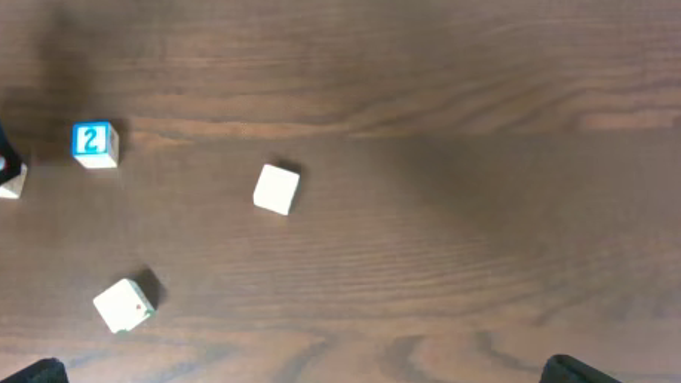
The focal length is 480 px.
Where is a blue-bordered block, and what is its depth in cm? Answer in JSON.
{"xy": [95, 143], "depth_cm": 39.8}
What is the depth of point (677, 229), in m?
0.442
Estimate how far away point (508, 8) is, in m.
0.493
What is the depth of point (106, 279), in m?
0.403
